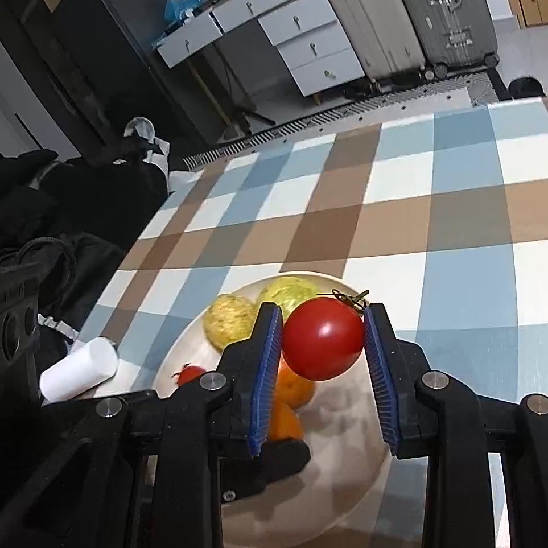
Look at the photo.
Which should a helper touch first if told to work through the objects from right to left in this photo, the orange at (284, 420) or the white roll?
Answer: The orange
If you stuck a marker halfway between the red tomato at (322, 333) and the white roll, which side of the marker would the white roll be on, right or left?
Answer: Left
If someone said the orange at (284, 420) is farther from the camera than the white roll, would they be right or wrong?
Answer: Wrong
